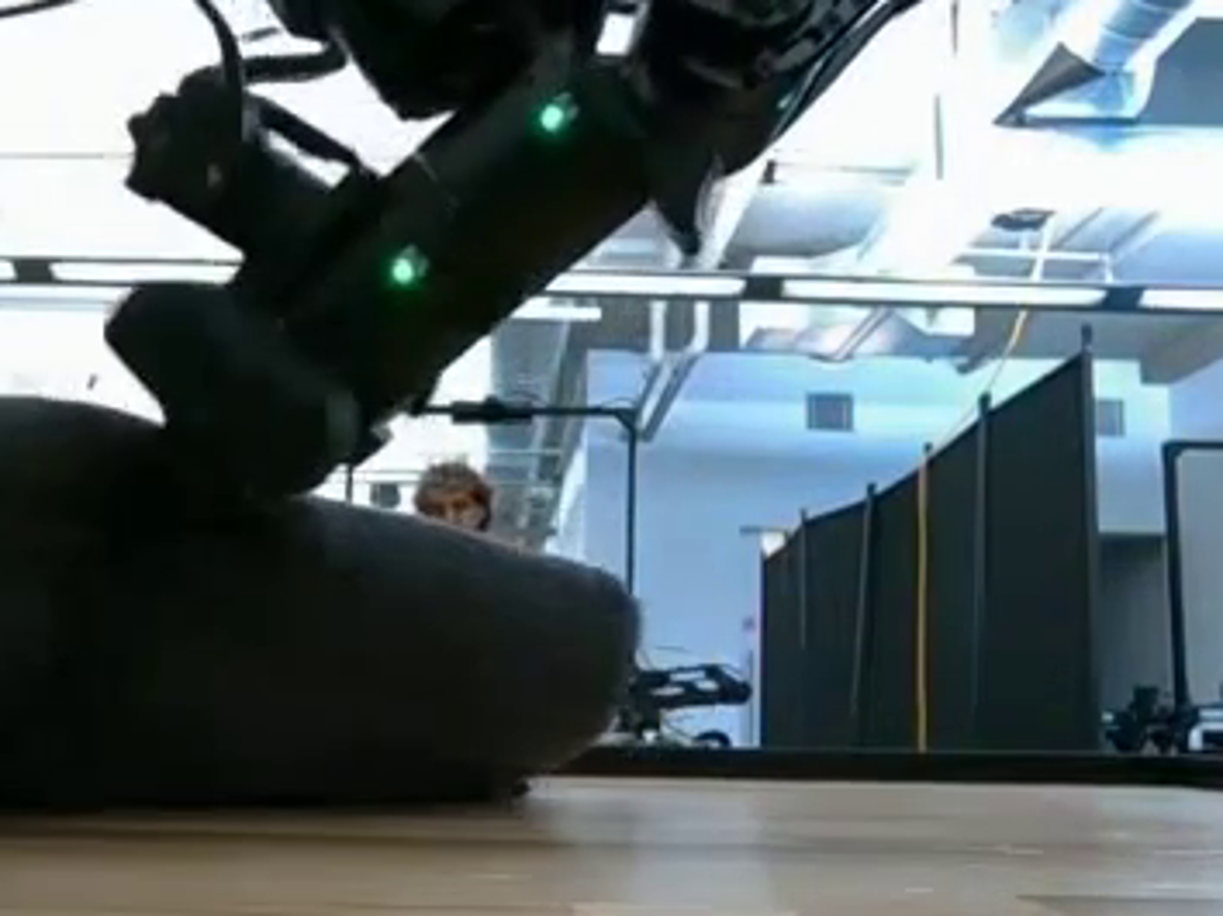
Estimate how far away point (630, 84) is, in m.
0.32
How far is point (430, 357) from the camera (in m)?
0.34
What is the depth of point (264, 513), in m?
0.28
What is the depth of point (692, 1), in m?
0.31
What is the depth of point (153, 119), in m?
0.30
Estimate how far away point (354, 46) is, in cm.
33.1
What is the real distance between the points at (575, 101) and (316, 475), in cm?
12.8
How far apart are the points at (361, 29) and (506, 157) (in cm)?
6.0
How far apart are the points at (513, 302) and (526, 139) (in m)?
0.05
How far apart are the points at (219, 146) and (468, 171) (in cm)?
6.7
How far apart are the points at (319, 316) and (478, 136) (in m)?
0.07
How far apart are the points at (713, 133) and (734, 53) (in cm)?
3.4
